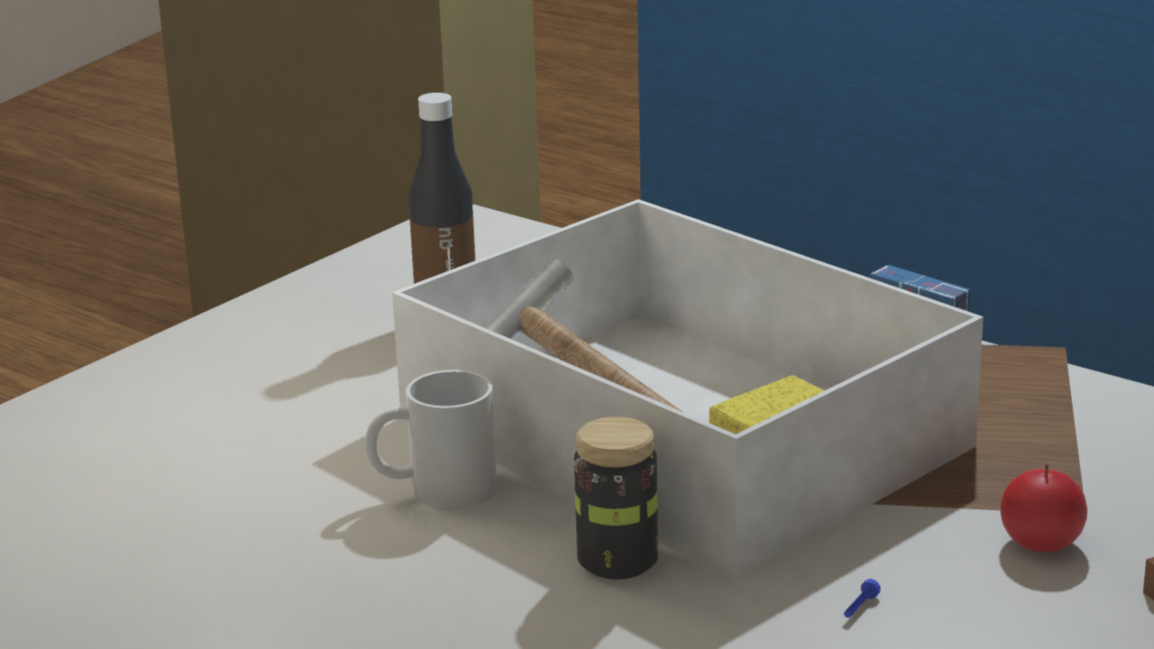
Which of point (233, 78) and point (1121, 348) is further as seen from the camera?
point (233, 78)

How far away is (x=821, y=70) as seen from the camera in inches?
98.05

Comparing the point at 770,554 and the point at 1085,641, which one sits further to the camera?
the point at 770,554

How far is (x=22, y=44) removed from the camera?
521.0 centimetres

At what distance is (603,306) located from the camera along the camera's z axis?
2.070 metres

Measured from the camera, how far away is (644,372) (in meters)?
1.994

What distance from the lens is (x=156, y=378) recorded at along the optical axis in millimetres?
2019

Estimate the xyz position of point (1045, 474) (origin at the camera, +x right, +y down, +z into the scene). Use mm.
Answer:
(358, 115, 1674)

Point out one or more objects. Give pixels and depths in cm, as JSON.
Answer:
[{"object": "bottle", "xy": [439, 196], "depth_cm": 202.2}, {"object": "jar", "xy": [616, 498], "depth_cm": 163.4}]

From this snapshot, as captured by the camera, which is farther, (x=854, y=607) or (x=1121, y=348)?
(x=1121, y=348)

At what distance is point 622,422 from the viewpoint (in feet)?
5.453

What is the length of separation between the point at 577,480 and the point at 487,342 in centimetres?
20.0

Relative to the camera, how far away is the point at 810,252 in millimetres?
2590

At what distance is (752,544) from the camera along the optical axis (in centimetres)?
166.7

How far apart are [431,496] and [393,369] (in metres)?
0.270

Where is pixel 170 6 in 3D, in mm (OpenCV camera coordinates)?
(-663, -519, 3575)

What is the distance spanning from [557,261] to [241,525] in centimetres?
35.0

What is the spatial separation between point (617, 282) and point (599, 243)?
51 mm
